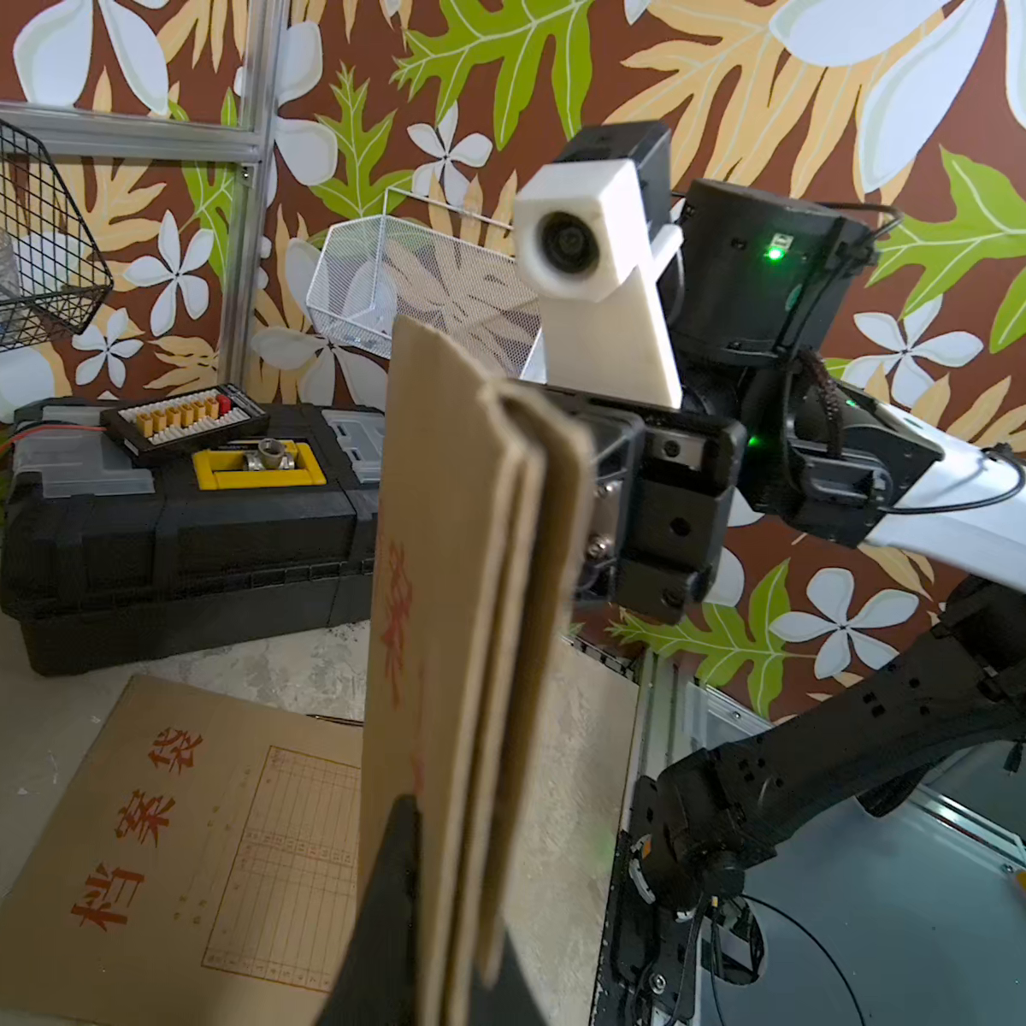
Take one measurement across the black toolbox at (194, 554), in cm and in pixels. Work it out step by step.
Real size ≈ 18.8 cm
Opposite edges: (183, 455), (206, 647)
Size in the image = √((206 − 183)² + (647 − 455)²) = 193 px
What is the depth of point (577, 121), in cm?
58.8
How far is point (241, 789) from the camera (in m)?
0.51
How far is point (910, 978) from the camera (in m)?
0.56
